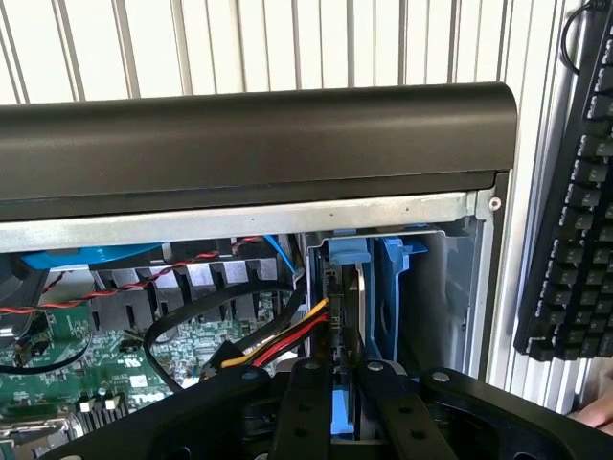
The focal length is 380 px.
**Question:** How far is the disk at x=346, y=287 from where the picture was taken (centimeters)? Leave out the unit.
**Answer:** 16.7

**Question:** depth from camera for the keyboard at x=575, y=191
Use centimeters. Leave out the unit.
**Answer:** 29.6

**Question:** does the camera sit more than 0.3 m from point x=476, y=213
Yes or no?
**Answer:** no

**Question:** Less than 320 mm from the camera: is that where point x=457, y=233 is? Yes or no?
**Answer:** yes

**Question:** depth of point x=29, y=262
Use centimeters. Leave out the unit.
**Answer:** 15.9

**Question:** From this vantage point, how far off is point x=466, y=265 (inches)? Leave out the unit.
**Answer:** 6.5

